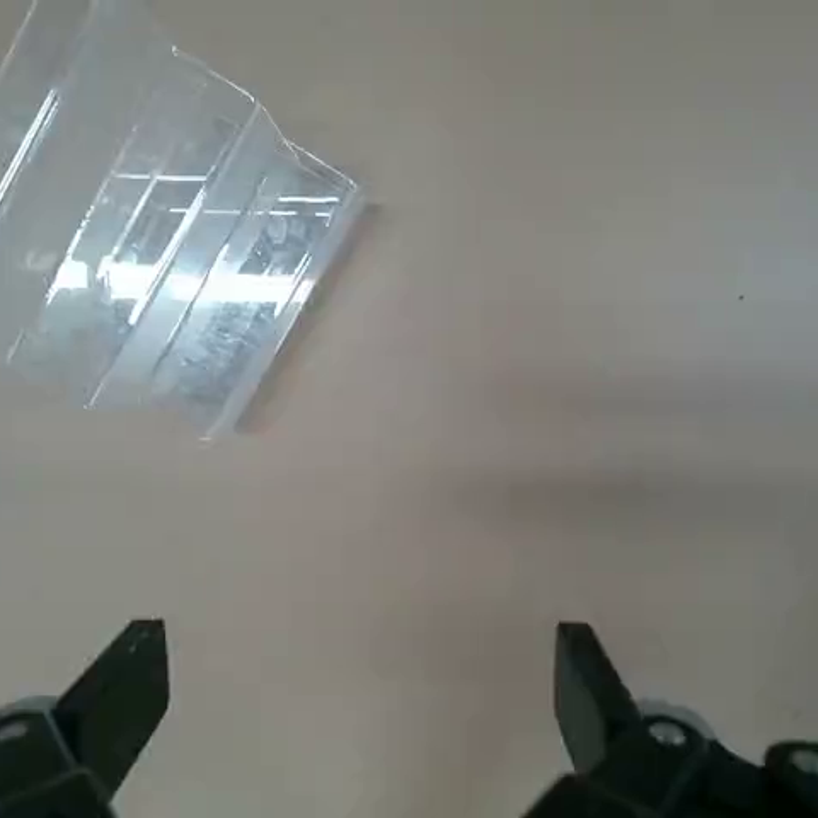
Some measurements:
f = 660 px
> Give me the in-plane correction for aiming the gripper at the holder located at column 126, row 299. Give it in inches. Answer in a sentence.
Adjust 7.4 in left and 3.7 in up.
> From the tips of the fingers, how far forward along the approach axis is the holder located at column 126, row 299 (inches)? Tell me briefly.
Approx. 12.4 in.
